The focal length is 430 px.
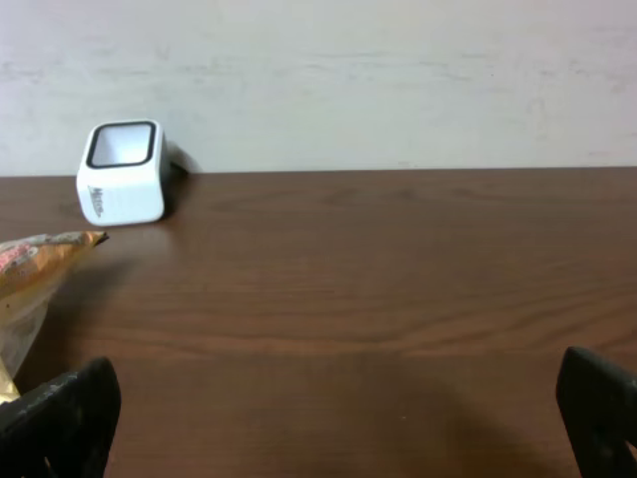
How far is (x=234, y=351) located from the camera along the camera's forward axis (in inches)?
12.89

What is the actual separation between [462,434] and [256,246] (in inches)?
10.64

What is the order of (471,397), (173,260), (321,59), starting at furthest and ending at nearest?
(321,59)
(173,260)
(471,397)

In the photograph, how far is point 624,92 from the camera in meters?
0.543

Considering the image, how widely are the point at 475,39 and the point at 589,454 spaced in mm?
536

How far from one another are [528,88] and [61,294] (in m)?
0.580

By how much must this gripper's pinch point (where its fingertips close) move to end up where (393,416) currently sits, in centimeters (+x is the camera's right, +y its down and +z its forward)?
(4.6, 7.9, 18.0)

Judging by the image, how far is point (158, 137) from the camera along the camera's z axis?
0.513m

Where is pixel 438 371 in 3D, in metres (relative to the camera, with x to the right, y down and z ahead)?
(0.086, 0.094, 0.303)

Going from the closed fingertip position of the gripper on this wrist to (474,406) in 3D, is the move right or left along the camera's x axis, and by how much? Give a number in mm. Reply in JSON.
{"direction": "right", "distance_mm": 100}

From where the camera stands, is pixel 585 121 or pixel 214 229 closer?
pixel 214 229

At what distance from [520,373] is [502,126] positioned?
383 mm

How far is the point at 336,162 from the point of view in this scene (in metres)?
0.605

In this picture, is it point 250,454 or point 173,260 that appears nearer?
point 250,454

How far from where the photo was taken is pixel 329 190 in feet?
1.842

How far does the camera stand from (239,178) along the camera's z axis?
0.605 m

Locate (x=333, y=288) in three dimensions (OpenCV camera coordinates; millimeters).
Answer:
(14, 45, 387)

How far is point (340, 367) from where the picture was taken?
1.018ft

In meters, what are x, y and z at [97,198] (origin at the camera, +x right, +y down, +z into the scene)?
(-0.241, -0.044, 0.474)

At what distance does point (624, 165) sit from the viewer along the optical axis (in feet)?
1.953

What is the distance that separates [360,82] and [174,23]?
9.25 inches

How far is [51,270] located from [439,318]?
1.003ft

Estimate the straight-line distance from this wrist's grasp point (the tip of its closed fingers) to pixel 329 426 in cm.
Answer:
19.4

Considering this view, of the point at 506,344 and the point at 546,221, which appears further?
the point at 546,221

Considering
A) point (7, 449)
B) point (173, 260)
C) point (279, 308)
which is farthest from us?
point (173, 260)

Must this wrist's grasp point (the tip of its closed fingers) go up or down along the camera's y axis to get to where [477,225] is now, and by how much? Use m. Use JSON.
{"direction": "up", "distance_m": 0.050}

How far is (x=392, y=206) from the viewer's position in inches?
20.31
